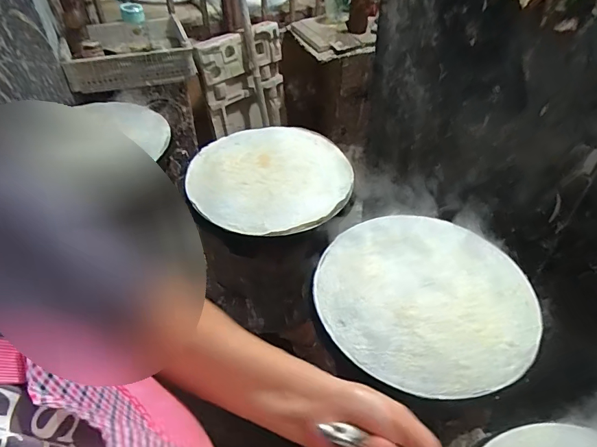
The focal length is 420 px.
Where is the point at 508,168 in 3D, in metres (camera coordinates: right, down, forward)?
(0.551, -0.145, 1.101)

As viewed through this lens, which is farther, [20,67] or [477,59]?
[20,67]

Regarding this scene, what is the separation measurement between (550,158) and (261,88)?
3.655 feet

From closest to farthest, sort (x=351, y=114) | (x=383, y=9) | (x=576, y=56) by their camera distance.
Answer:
1. (x=576, y=56)
2. (x=383, y=9)
3. (x=351, y=114)

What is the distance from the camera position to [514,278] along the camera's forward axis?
0.761 metres

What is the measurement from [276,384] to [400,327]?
14.64 inches

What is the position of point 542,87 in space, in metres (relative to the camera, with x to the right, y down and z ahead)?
(0.546, -0.305, 0.938)

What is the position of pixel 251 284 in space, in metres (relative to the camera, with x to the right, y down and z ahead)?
(-0.112, 0.145, 1.002)

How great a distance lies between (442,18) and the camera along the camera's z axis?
3.704 feet

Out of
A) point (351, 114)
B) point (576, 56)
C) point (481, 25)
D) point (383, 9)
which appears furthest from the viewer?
point (351, 114)

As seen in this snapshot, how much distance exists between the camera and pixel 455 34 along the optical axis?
3.576ft

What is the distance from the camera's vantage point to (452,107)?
4.117 ft

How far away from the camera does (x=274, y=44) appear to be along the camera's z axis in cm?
169.5

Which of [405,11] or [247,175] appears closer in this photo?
[247,175]

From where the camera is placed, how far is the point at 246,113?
5.632 feet

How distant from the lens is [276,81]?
1.726 meters

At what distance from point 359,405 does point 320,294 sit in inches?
15.64

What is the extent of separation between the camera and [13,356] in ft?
0.724

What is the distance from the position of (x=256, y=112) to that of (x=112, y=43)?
57.5 cm

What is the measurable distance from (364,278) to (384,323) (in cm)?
10.1

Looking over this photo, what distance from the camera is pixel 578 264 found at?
3.584 feet

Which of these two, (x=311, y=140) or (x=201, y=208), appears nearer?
(x=201, y=208)

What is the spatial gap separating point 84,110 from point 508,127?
1.142 m
